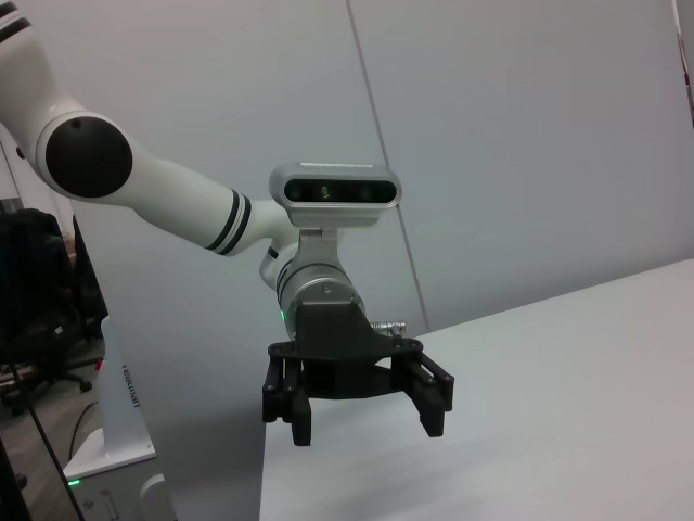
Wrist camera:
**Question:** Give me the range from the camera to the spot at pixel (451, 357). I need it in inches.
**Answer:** about 32 in

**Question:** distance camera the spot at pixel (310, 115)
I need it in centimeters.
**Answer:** about 86 cm

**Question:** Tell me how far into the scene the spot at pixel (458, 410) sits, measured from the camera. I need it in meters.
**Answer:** about 0.66 m

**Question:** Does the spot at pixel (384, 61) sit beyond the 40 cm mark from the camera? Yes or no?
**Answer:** yes

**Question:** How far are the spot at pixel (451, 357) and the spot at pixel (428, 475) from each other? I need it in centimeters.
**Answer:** about 26 cm

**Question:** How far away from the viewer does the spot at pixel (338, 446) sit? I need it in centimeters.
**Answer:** about 65 cm

